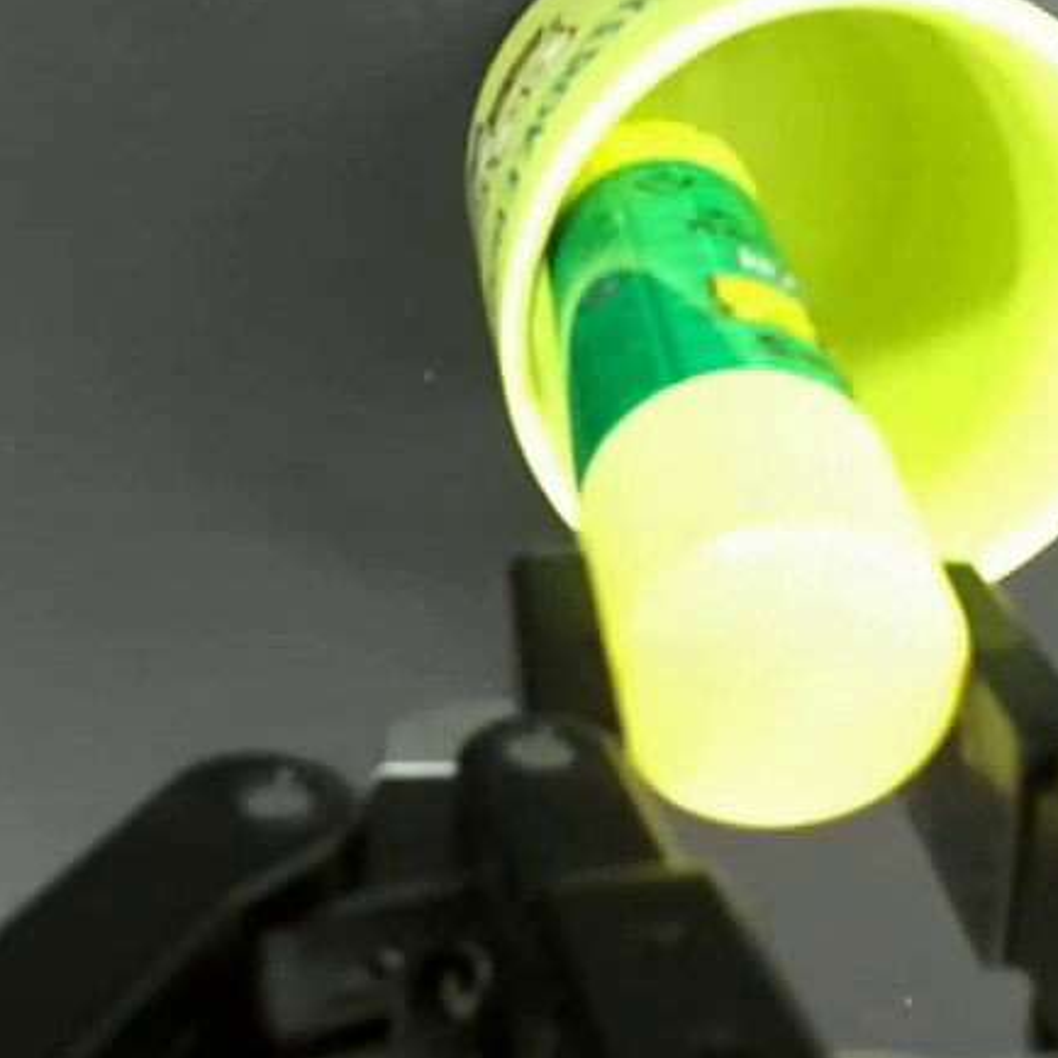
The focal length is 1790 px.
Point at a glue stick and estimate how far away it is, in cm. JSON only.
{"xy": [776, 603], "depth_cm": 14.6}
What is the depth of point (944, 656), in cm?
14.9
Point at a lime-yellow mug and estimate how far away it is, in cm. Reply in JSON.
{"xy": [927, 115], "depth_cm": 27.7}
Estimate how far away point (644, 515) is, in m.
0.154
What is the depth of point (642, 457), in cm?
16.1
